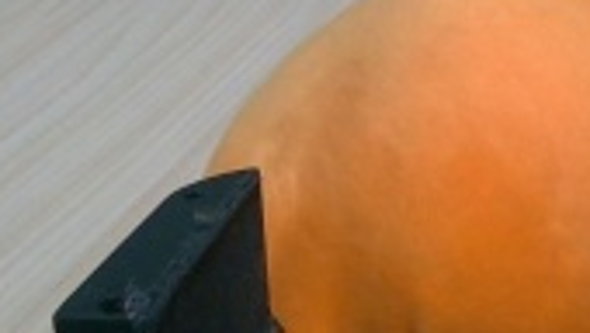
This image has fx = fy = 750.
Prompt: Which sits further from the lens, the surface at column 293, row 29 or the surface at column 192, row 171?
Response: the surface at column 293, row 29

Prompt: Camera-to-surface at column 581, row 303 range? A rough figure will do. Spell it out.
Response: eight centimetres

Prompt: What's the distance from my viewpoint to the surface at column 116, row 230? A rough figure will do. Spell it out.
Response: twenty-seven centimetres

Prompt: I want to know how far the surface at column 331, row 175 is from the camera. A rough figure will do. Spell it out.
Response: ten centimetres

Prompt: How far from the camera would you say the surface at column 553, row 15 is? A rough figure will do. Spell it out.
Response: ten centimetres

